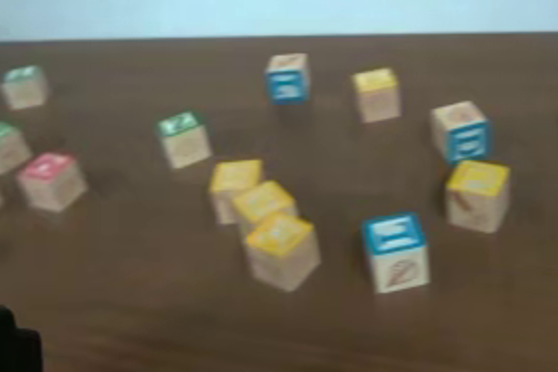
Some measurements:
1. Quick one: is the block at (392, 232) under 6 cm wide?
yes
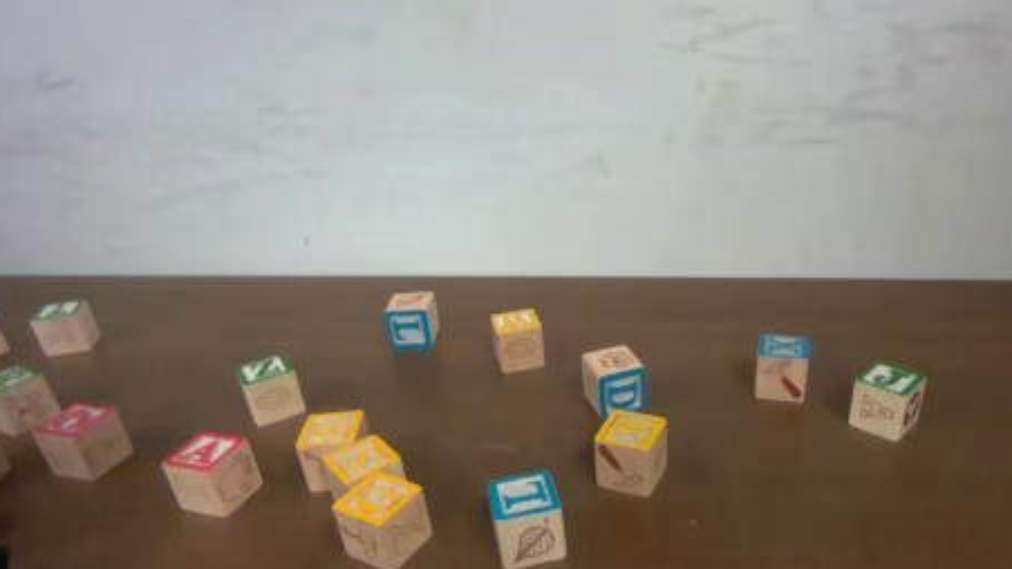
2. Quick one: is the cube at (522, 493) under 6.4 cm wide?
yes
